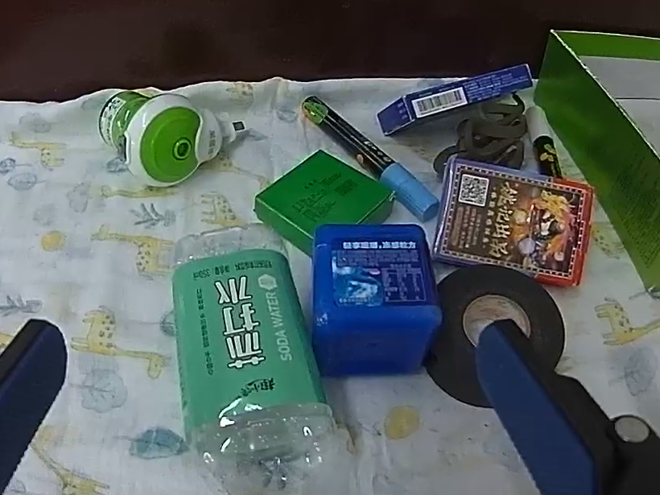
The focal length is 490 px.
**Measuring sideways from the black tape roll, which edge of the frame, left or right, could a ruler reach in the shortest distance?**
Right.

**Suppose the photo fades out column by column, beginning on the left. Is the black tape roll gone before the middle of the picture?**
No.

